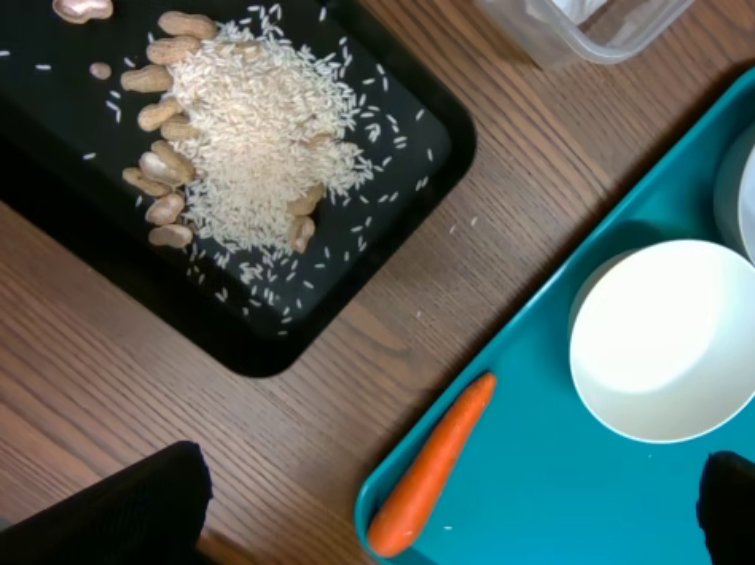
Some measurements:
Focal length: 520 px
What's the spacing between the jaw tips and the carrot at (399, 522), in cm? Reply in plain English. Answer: Around 25.4 centimeters to the carrot at (399, 522).
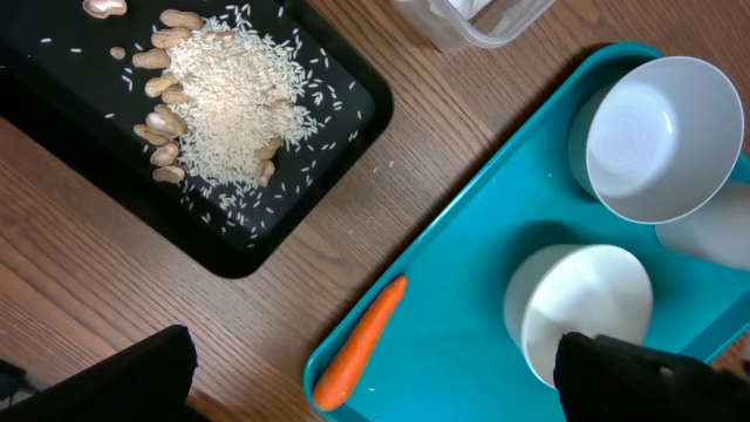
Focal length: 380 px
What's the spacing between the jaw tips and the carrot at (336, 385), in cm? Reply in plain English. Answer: Around 25.4 centimeters to the carrot at (336, 385).
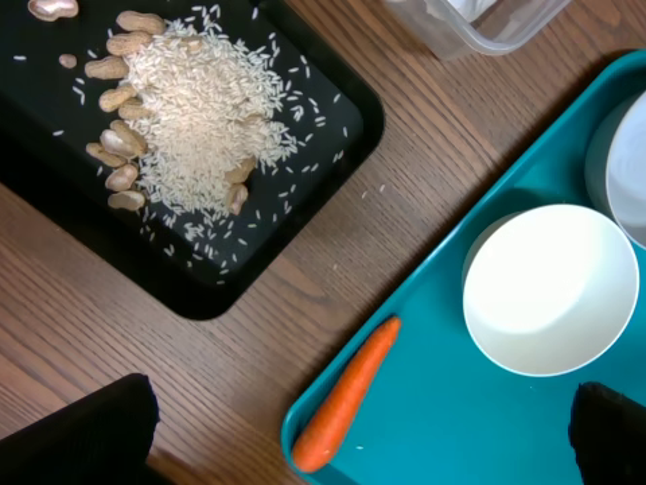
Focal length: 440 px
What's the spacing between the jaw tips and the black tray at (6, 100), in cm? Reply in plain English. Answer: Around 31.6 centimeters to the black tray at (6, 100).
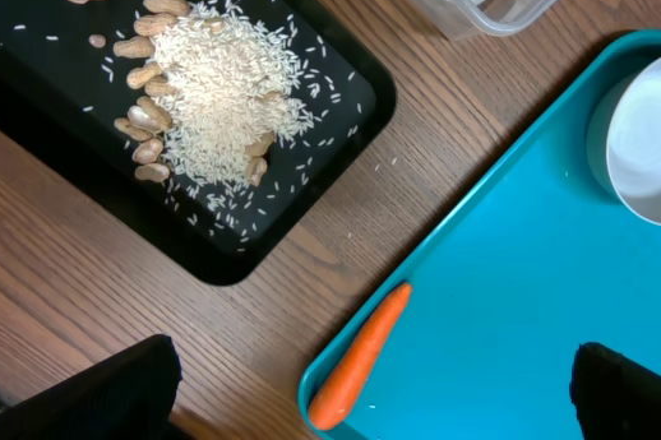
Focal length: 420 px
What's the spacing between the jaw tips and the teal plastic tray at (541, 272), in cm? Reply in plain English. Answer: Around 28.0 centimeters to the teal plastic tray at (541, 272).
